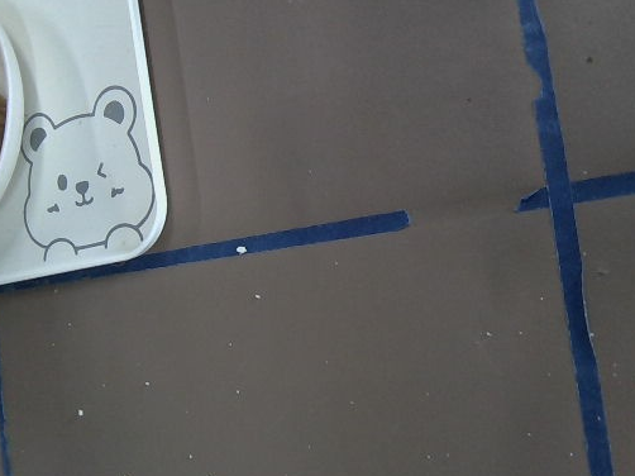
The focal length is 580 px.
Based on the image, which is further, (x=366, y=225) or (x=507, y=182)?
(x=366, y=225)

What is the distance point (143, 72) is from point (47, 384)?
223 mm

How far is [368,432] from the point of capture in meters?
0.308

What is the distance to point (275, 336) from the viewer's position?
0.331 m

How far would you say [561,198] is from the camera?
10.39 inches

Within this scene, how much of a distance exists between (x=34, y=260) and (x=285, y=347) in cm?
20.1

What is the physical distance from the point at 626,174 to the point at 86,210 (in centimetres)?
31.7

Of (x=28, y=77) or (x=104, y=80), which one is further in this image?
(x=28, y=77)

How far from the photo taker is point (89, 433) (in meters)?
0.394

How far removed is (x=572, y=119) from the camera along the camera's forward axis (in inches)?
10.27

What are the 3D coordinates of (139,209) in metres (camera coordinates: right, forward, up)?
(-0.111, 0.369, 0.018)

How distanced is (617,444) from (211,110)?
27.1 cm

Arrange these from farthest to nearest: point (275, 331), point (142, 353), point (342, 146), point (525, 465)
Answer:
1. point (142, 353)
2. point (275, 331)
3. point (342, 146)
4. point (525, 465)

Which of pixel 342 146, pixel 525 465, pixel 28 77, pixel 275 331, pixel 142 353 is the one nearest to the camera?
pixel 525 465

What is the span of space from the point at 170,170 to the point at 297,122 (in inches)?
3.59

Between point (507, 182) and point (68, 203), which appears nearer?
point (507, 182)

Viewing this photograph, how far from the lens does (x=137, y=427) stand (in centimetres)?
37.6

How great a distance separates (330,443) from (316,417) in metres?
0.016

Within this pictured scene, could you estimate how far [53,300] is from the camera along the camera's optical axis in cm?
40.5

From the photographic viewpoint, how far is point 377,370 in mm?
305

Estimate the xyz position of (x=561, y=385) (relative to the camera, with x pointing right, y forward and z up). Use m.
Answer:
(0.111, 0.266, -0.067)

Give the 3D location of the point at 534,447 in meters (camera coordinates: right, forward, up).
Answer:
(0.101, 0.272, -0.097)

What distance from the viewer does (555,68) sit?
0.864 feet
